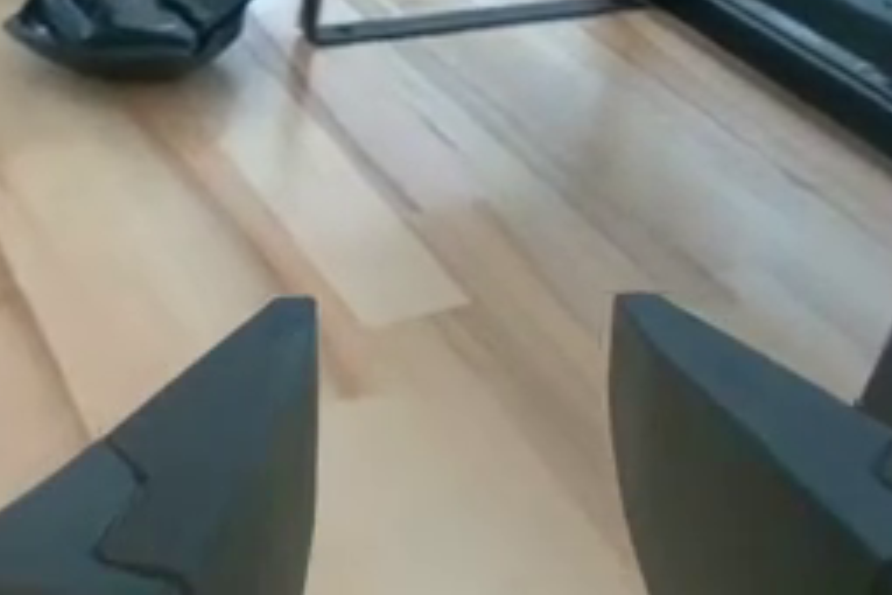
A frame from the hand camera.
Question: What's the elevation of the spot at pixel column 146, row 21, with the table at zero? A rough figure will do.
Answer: Roughly 1 inch

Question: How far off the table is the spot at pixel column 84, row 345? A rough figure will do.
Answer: Roughly 0 inches

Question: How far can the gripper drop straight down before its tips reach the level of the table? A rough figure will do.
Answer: Roughly 6 inches

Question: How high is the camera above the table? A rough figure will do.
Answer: Roughly 9 inches

